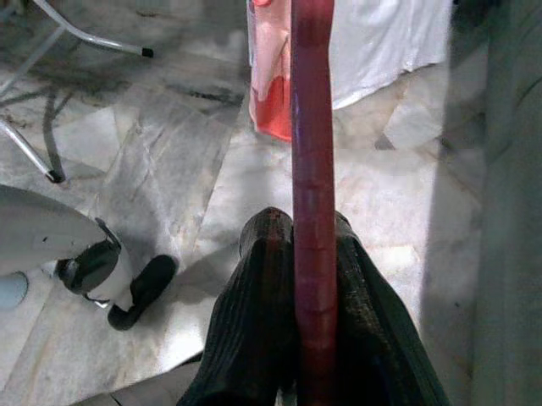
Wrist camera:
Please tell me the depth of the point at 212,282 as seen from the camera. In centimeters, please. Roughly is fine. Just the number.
78

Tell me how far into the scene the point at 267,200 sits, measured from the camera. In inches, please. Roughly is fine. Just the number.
34

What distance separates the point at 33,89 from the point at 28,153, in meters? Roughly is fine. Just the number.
0.29

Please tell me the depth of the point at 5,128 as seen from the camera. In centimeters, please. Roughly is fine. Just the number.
90

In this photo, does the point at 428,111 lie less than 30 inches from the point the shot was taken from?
nope

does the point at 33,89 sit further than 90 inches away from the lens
nope

